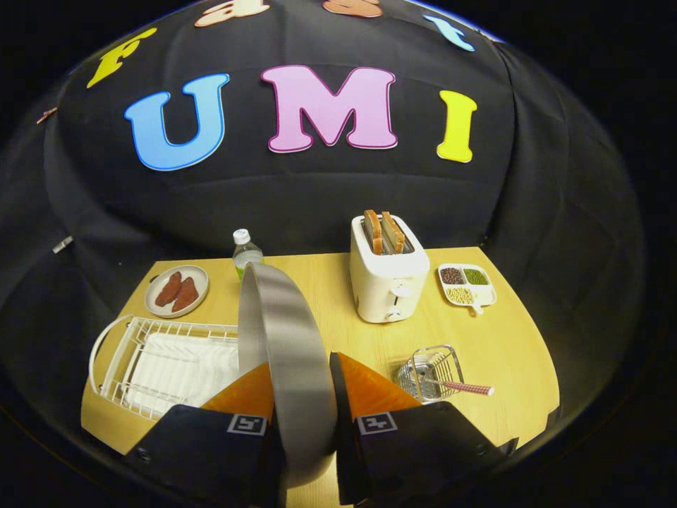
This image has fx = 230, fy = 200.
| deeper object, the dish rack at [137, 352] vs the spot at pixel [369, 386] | The dish rack at [137, 352]. |
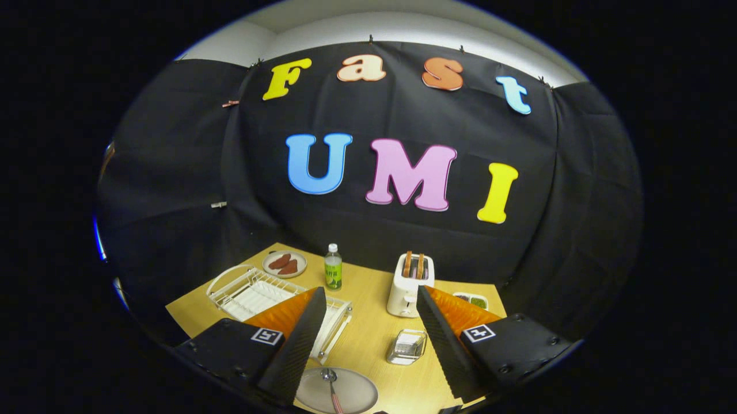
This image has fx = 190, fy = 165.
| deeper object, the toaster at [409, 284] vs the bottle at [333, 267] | The bottle. |
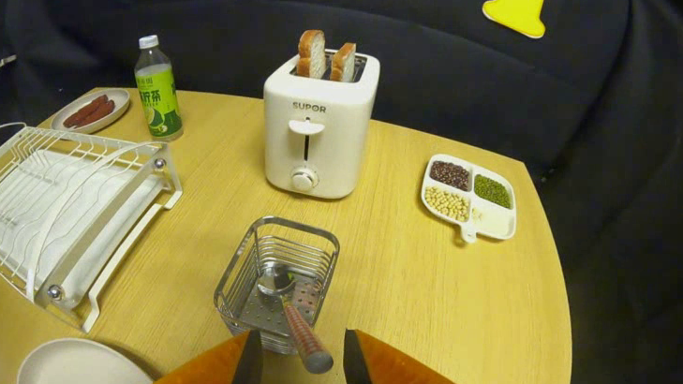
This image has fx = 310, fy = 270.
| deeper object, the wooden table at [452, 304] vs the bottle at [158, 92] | The bottle. |
